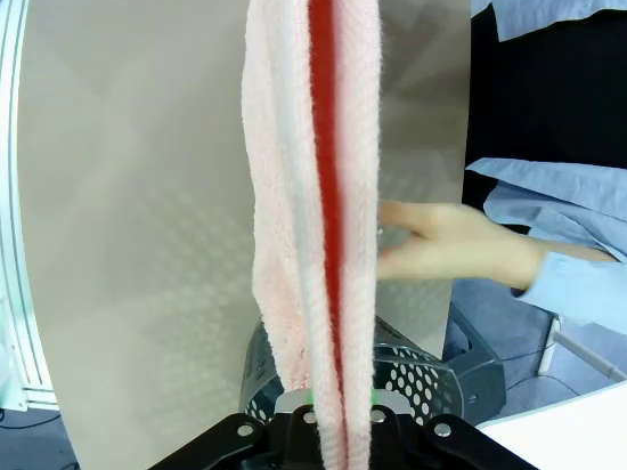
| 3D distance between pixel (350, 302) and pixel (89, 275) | 49.1 centimeters. |
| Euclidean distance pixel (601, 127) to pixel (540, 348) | 170.7 centimeters. |
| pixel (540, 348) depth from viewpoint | 170.1 centimeters. |
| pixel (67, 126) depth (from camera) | 42.9 centimeters. |
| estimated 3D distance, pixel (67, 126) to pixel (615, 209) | 60.9 centimeters. |
